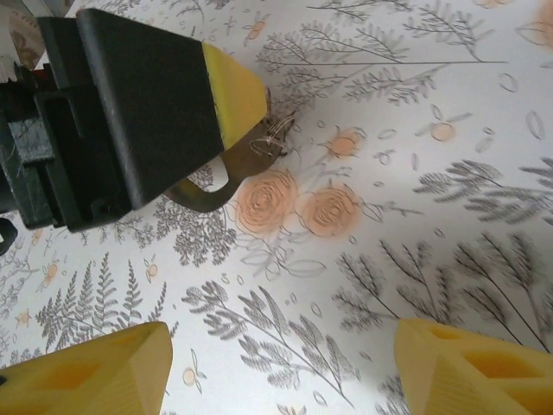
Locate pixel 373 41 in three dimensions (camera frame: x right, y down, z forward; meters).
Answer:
(0.055, -0.096, 0.196)

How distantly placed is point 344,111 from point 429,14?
69 millimetres

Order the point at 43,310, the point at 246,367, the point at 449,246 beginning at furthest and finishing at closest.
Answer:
the point at 43,310
the point at 246,367
the point at 449,246

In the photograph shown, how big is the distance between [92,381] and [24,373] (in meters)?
0.015

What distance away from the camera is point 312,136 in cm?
19.4

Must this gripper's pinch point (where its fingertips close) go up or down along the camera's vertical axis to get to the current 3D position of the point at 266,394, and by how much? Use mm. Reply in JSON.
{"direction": "down", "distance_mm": 51}

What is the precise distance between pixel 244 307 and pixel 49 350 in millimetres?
176

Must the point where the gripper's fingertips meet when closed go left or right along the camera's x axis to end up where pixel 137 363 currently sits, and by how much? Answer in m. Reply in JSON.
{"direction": "left", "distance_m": 0.032}

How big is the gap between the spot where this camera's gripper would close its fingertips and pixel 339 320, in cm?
6.5

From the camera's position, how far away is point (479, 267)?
13.1 centimetres

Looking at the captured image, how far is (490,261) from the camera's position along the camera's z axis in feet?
0.426

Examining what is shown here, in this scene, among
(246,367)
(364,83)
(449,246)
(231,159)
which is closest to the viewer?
(449,246)

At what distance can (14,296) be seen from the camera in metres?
0.299

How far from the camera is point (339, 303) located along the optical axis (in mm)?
154

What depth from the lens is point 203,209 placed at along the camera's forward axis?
21.1 centimetres

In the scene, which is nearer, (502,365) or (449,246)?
(502,365)

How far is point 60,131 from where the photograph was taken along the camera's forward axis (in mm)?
102

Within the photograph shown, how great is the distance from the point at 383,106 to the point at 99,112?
13.5 cm

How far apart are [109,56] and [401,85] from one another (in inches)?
5.52

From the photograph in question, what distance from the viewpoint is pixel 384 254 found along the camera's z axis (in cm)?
15.1

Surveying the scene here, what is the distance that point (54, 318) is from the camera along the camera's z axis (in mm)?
259

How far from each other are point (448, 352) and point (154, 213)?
21.4cm

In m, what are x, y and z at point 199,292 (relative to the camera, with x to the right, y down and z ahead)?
(-0.046, 0.050, 0.196)

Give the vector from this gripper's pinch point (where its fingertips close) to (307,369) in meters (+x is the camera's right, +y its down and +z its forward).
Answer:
(0.011, 0.037, 0.057)

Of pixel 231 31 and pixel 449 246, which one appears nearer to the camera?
pixel 449 246

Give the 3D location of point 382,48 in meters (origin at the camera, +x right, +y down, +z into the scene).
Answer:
(0.059, -0.090, 0.191)

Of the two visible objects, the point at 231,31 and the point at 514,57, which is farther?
the point at 231,31
